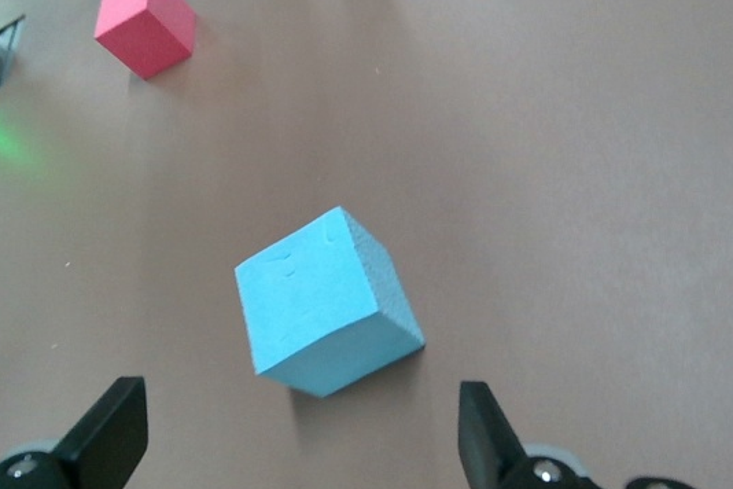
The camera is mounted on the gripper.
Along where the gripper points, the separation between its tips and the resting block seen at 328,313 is 0.065 m.
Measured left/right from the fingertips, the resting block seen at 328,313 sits 0.006 m right.
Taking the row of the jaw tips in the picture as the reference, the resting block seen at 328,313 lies above it.
